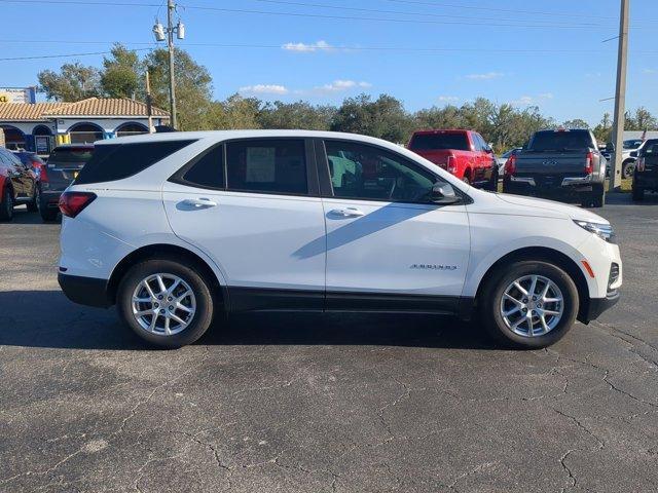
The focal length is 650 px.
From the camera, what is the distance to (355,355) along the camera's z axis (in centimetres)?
531

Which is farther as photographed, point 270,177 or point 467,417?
point 270,177

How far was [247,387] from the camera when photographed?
4.62 m

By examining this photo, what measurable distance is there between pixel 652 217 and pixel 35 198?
14998 mm

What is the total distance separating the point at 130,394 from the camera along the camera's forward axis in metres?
4.50

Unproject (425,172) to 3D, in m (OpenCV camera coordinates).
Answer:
(0.80, -0.62, 5.38)

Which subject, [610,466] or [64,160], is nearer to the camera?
[610,466]

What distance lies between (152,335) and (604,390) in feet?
11.6

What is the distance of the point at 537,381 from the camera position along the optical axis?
4781mm

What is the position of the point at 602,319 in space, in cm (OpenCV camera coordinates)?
(274, 74, 648)

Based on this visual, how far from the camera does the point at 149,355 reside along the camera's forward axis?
5.33 meters

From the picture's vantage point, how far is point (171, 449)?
12.2 feet

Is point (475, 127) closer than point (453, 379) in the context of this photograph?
No

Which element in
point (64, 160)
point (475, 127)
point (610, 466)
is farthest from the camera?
point (475, 127)

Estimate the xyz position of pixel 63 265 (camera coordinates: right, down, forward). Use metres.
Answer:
(-2.24, 0.16, 5.47)

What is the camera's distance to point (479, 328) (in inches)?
243

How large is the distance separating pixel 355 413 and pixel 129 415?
4.78 feet

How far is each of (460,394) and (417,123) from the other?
5463 centimetres

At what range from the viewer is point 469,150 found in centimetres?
1588

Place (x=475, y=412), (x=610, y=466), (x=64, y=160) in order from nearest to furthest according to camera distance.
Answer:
(x=610, y=466), (x=475, y=412), (x=64, y=160)

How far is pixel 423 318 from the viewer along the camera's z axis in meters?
6.41

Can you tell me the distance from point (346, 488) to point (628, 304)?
4.95 meters

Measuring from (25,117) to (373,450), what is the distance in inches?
2095
